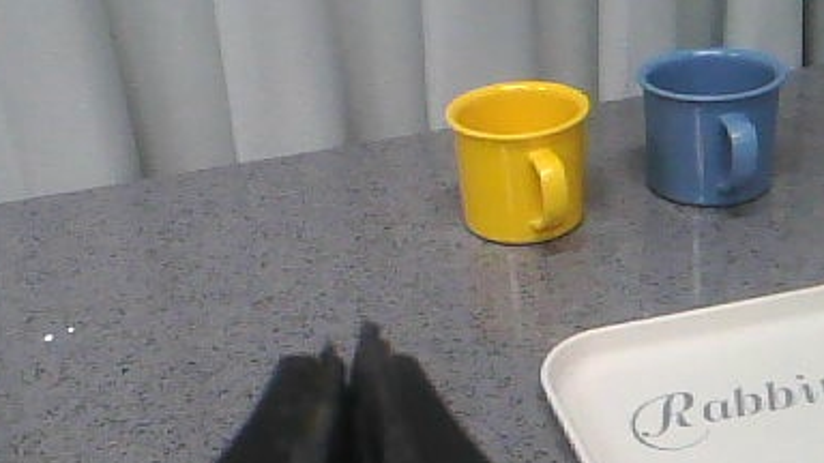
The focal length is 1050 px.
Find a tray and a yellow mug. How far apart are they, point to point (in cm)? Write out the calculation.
Tray: pixel (810, 461), depth ≈ 39.3 cm
Yellow mug: pixel (501, 196), depth ≈ 56.4 cm
Offset across the image ≈ 13.2 cm
Depth offset = 56.4 - 39.3 = 17.1 cm
Total distance = sqrt(offset across the image^2 + depth offset^2) = sqrt(13.2^2 + 17.1^2) = 21.6 cm
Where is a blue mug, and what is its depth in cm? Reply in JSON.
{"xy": [709, 97], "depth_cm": 55.1}
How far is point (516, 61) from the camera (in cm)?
72.5
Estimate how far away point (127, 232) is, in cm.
65.1
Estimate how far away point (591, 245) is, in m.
0.564
